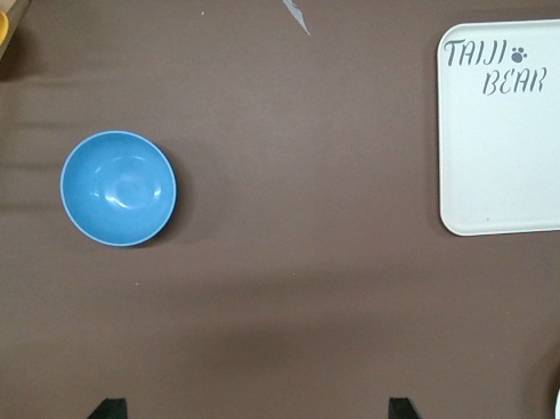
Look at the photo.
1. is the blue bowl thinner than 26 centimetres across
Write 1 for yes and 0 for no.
1
